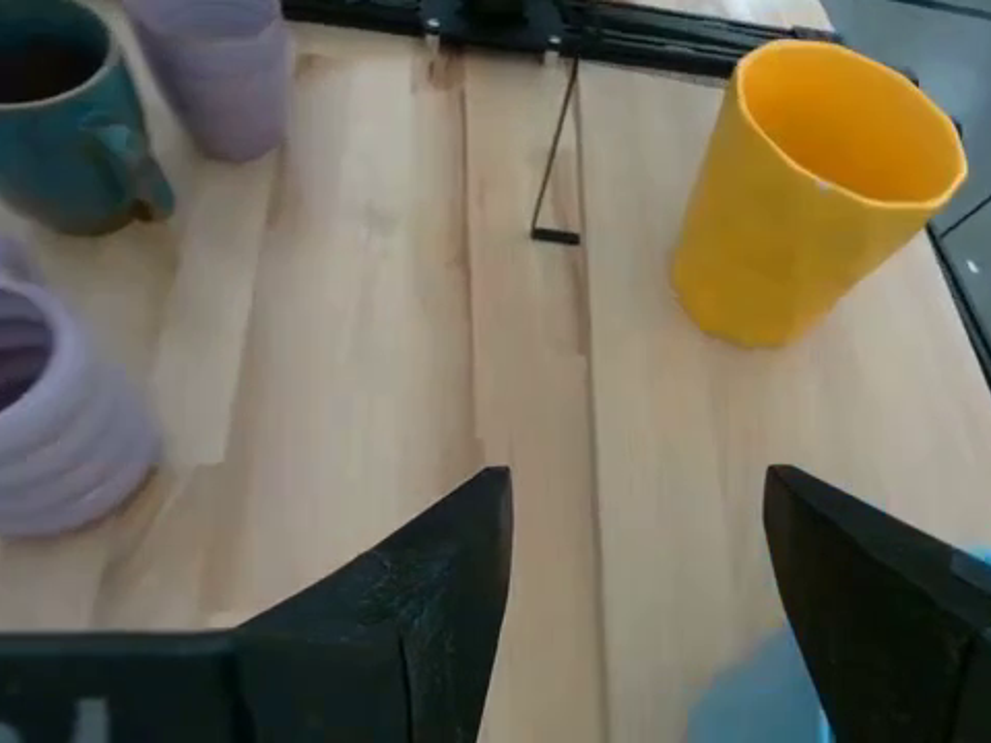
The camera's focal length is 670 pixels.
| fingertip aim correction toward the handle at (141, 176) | left 244 millimetres / up 32 millimetres |
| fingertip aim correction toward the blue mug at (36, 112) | left 280 millimetres / up 63 millimetres |
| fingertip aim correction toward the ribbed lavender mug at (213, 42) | left 228 millimetres / up 103 millimetres |
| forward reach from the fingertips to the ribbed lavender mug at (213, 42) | 340 millimetres |
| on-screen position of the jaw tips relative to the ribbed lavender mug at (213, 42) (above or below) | below |
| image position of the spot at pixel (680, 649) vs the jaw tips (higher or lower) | lower |
